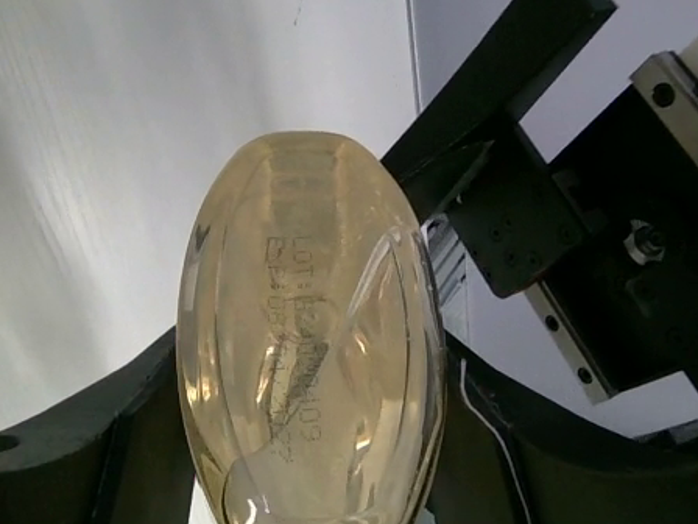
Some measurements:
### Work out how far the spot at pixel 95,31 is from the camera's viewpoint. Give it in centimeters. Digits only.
27.6

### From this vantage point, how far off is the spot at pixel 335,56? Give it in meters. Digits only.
0.457

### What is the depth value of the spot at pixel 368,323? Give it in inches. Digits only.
4.5

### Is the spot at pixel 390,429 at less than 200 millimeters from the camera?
yep

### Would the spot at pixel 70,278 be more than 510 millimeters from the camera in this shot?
nope

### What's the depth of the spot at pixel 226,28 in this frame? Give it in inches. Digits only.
13.8

